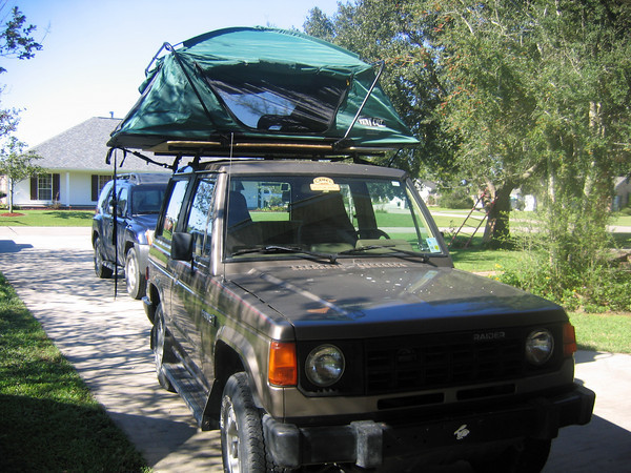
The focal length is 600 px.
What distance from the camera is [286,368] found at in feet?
9.67

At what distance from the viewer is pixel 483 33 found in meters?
12.4

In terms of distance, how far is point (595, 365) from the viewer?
6.66 meters

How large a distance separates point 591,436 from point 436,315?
2523 millimetres

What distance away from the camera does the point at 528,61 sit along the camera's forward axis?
10.5m

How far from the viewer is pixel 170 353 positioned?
224 inches

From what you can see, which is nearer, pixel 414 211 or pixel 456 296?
pixel 456 296

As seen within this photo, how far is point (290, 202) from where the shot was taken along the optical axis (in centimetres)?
466

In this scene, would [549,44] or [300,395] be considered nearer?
[300,395]

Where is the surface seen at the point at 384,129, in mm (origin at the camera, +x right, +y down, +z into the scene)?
(715, -1108, 6246)

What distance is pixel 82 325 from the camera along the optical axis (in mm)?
8438

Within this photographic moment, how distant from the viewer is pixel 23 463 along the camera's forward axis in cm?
417

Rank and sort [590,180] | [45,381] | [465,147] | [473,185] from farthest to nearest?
[473,185]
[465,147]
[590,180]
[45,381]

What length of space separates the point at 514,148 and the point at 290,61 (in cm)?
770

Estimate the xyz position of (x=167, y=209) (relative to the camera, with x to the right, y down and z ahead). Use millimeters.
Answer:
(-1481, -269, 6031)

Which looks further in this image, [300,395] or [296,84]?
[296,84]

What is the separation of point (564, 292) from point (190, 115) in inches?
269

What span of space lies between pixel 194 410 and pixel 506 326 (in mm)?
2224

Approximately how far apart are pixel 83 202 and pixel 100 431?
35.7m

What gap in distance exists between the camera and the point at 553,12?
1039cm

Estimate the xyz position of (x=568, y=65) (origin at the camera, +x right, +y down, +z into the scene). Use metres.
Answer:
(4.17, -2.82, 9.93)

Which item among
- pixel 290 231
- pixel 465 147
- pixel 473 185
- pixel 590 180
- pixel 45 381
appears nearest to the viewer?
pixel 290 231

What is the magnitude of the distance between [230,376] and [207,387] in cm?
64
